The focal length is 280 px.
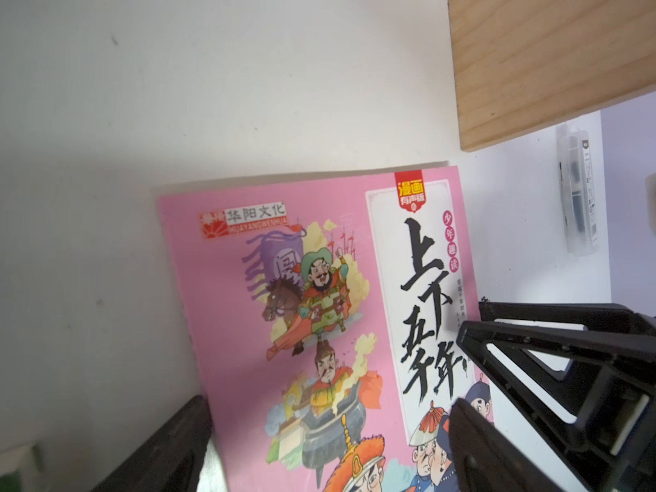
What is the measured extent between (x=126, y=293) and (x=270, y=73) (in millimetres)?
92

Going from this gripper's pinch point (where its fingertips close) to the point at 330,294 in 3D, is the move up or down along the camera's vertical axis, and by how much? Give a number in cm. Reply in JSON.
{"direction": "up", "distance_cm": 3.2}

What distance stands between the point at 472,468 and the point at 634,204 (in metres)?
0.557

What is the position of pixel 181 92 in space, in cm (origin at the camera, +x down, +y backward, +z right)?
(-4.9, -9.4, -5.0)

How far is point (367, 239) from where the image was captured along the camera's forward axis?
136mm

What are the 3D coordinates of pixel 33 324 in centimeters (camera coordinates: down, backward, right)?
(1.9, -7.1, -7.7)

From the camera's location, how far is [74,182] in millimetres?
78

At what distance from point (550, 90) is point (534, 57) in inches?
0.85

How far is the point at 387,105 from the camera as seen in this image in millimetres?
151

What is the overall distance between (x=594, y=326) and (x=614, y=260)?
41.5 cm

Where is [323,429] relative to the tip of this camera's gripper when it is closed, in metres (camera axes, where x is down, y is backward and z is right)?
(0.021, -0.022, -0.002)

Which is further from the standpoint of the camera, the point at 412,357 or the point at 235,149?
the point at 412,357

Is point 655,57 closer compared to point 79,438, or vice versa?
point 79,438

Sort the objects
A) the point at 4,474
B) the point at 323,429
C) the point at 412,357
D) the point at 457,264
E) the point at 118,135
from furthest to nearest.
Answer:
the point at 457,264, the point at 412,357, the point at 323,429, the point at 118,135, the point at 4,474

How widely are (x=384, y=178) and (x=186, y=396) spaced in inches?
4.87

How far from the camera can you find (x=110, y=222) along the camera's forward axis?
0.082 m

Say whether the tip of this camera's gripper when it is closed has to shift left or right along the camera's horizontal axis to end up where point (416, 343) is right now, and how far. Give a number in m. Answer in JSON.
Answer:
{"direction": "right", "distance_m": 0.049}

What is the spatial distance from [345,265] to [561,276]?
0.990 ft

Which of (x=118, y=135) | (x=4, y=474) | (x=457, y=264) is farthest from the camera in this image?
(x=457, y=264)

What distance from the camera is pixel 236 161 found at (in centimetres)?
10.3

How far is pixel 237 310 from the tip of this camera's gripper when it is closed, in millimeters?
45

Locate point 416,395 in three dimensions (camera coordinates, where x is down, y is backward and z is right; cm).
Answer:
(7.8, -15.1, 4.9)

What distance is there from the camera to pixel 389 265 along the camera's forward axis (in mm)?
144

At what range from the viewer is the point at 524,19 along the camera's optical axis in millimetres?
164

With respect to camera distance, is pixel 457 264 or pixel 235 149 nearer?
pixel 235 149

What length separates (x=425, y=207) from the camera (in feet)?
0.537

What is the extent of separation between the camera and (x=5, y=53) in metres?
0.072
